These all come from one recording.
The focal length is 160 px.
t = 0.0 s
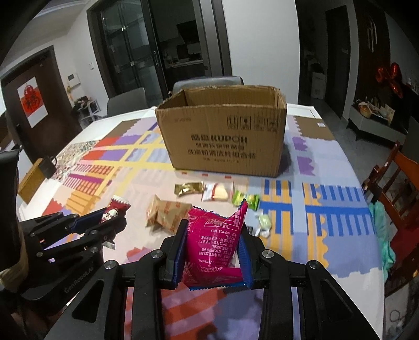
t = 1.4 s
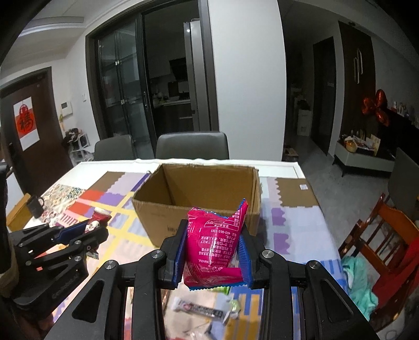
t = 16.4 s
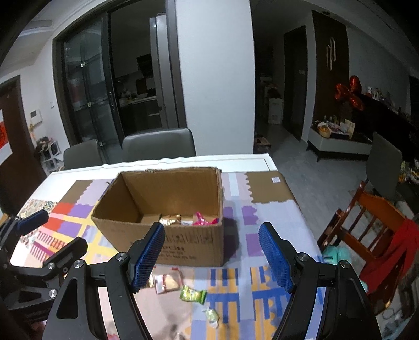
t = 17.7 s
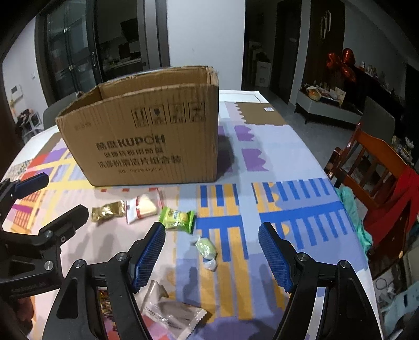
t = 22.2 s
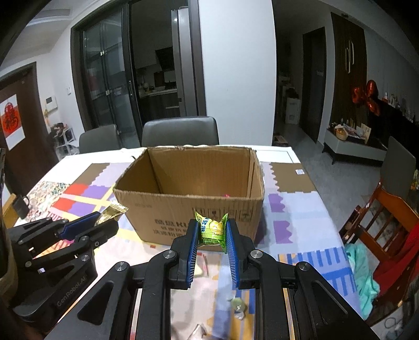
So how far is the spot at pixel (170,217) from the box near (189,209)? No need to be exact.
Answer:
~4 cm
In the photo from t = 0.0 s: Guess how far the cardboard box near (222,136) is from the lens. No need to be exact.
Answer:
27 cm.
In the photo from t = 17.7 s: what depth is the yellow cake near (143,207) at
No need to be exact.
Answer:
It's about 21 cm away.
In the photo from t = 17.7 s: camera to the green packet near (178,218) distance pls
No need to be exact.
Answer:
20 cm, roughly.
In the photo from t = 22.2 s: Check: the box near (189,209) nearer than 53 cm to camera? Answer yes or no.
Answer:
Yes
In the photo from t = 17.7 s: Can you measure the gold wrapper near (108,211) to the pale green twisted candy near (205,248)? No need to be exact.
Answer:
Just about 16 cm.
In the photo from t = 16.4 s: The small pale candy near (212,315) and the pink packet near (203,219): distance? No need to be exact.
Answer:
Roughly 20 cm in a straight line.
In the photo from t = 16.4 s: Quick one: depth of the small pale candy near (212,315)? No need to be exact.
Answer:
21 cm from the camera.
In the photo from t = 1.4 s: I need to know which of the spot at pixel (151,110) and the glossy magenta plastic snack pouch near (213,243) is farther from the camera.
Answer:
The farther one is the spot at pixel (151,110).
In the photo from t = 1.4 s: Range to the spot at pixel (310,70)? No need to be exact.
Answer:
231 cm.
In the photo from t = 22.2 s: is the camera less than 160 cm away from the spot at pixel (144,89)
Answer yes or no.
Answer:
No
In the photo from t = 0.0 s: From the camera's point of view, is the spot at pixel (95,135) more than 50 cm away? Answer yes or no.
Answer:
Yes
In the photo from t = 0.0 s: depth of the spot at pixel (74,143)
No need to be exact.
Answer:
Estimated at 73 cm.
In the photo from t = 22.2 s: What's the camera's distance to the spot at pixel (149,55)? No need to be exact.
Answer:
It's about 252 cm away.
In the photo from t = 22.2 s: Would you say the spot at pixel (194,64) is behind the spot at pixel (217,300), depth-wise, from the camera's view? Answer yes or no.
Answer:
Yes
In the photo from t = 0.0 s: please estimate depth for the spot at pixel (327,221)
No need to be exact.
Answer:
Estimated at 23 cm.
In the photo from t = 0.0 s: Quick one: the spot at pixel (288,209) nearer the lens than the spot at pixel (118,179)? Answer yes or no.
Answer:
Yes
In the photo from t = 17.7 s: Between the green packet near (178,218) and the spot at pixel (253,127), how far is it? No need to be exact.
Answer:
Around 28 cm.
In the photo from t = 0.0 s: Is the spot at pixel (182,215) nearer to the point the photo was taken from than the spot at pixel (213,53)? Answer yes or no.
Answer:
Yes
